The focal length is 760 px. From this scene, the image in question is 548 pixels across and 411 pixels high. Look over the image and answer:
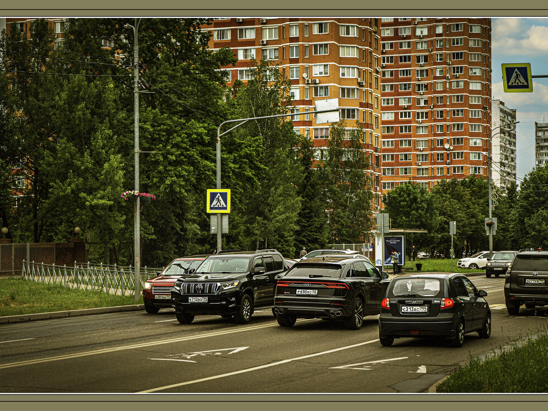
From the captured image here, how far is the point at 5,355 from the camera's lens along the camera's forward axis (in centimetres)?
1372

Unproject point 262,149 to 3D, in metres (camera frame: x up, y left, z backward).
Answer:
(4.37, 0.86, -58.76)

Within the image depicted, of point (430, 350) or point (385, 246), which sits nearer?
point (430, 350)

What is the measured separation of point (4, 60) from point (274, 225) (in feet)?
70.2

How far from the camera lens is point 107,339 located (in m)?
16.2

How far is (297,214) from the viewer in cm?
5869

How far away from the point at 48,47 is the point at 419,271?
2974cm

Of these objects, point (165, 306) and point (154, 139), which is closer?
point (165, 306)

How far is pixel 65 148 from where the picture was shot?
1658 inches

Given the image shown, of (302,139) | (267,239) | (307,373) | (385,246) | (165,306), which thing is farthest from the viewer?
(302,139)

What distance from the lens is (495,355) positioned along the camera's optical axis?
1144cm

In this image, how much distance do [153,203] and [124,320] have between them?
67.4 feet

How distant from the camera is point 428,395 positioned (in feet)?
29.0

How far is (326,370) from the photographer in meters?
11.8

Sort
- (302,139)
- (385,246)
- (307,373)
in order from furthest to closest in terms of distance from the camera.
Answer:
(302,139) → (385,246) → (307,373)

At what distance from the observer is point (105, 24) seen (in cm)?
3925

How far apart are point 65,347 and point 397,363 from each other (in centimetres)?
647

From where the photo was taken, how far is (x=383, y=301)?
48.0 ft

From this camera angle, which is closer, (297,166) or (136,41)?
(136,41)

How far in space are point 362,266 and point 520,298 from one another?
5.06m

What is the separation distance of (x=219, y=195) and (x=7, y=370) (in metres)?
16.4

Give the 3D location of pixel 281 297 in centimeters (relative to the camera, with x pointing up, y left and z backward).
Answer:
(-222, -17, -1821)

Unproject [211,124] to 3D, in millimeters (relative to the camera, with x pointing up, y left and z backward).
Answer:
(4384, 3371, -41233)
